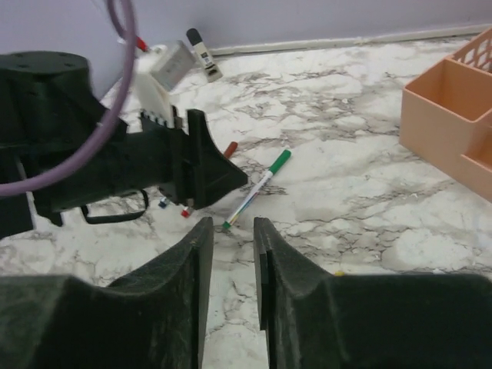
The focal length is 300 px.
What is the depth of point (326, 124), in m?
0.453
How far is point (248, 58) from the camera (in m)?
0.632
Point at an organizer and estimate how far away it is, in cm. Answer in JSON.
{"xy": [463, 108], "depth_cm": 34.1}
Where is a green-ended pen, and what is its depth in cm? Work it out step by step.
Pixel: (284, 157)
Endpoints: (225, 227), (289, 150)
Size in pixels = sqrt((289 - 225)**2 + (227 - 150)**2) = 100 px
Real size ~ 14.1 cm
Depth = focal length * real size / size in pixels = 300 * 14.1 / 100 = 42.3 cm
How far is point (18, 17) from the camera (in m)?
0.594
